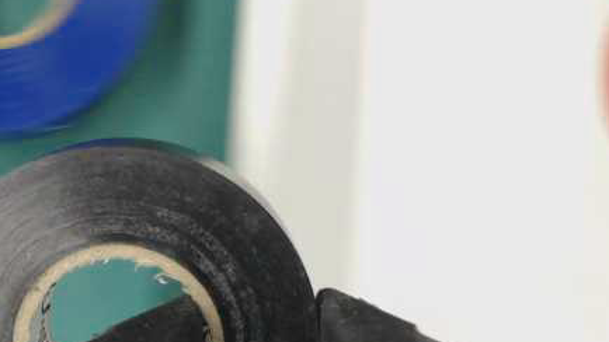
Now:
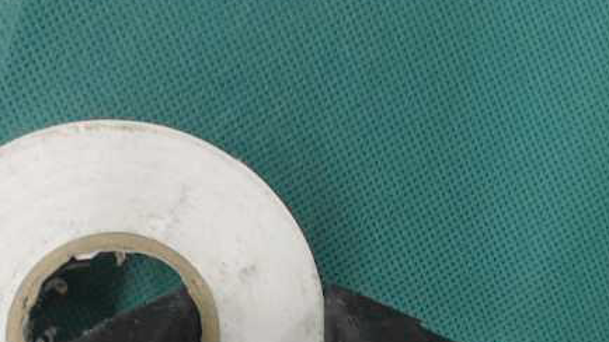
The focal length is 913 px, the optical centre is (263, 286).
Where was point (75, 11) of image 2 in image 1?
out of view
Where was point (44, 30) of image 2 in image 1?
out of view
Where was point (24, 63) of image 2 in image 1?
out of view
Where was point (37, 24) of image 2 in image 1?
out of view
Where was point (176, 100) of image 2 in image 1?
out of view
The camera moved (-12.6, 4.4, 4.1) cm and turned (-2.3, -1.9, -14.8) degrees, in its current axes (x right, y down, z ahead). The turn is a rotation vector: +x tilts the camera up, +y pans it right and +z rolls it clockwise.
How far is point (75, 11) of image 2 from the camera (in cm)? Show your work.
Match in image 1: out of view, so can't triangulate
Estimated depth ≈ 17.8 cm
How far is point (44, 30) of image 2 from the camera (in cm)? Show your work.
Match in image 1: out of view, so can't triangulate
Estimated depth ≈ 17.7 cm
